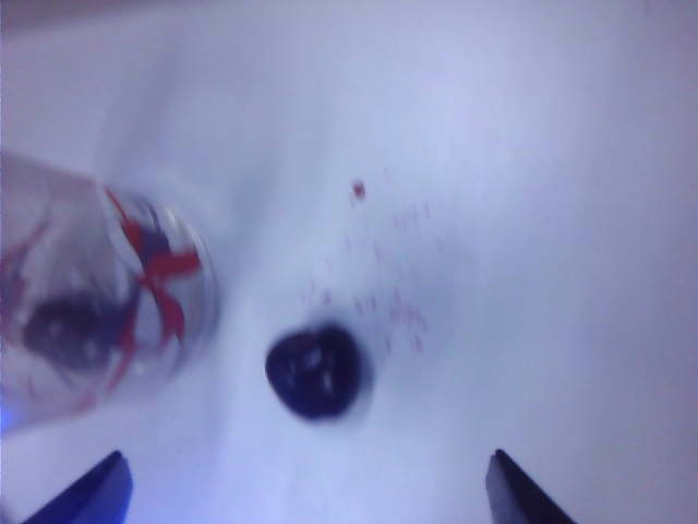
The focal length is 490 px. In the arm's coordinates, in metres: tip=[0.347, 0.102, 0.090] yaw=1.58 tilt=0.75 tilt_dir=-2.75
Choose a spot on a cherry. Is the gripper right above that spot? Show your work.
Cherry: at (316, 370)
Going straight down, the gripper lands at: (397, 404)
Error right in the image ≈ -0.019 m
Error up in the image ≈ 0.011 m
Image right, in the arm's axes = (cos(yaw), sin(yaw)) = (cos(1.58), sin(1.58)) = (-0.009, 1.000)
Image up, in the arm's axes = (-sin(yaw), cos(yaw)) = (-1.000, -0.009)
Move = error right * image right + error up * image up = -0.019 * (-0.009, 1.000) + 0.011 * (-1.000, -0.009) = (-0.011, -0.019) m
New position = tip + move = (0.347, 0.102) + (-0.011, -0.019) = (0.336, 0.083) m
Distance to move = sqrt((-0.011)^2 + (-0.019)^2) = 0.022 m
Lined up (within 0.02 m)? 0.022 >= 0.02, so no
